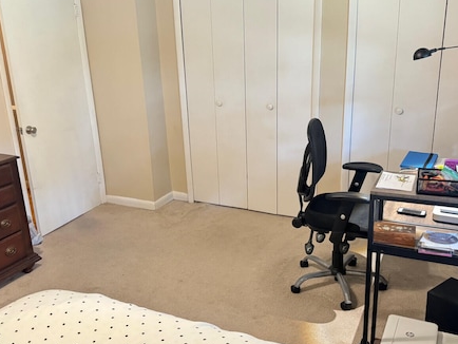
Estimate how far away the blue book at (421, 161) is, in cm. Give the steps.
Endpoints: (401, 160), (437, 160)
Physical span: about 20.6 cm
Apparent span = 437 - 401 = 36 px
Focal length: about 460 px
Distance = focal length * physical span / apparent span = 460 * 20.6 / 36 = 263.2 cm
